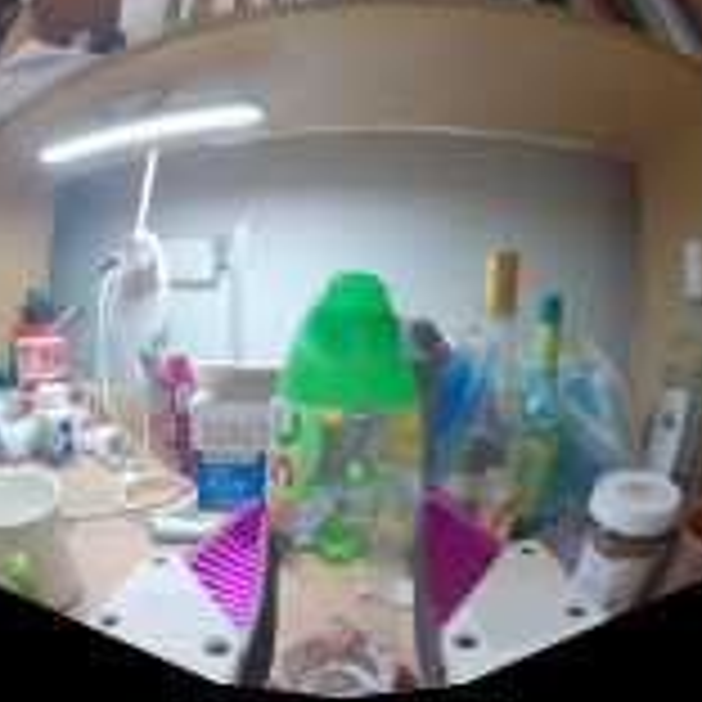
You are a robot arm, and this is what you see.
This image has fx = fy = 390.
Along the camera's viewing axis, how much farther is the surface at (x=177, y=461) than the surface at (x=420, y=83)?
=> 4.8 inches
Along the camera's viewing axis, how much farther is the surface at (x=249, y=128) than the surface at (x=564, y=542)?
=> 5.5 inches
Along the camera's viewing axis, how much farther is the surface at (x=249, y=195) than the surface at (x=222, y=425)?
=> 9.3 inches
Camera-to-surface at (x=47, y=443) range?
=> 15.0 inches
Say how far the surface at (x=249, y=195) is from the surface at (x=222, y=425).
=> 16.1 inches
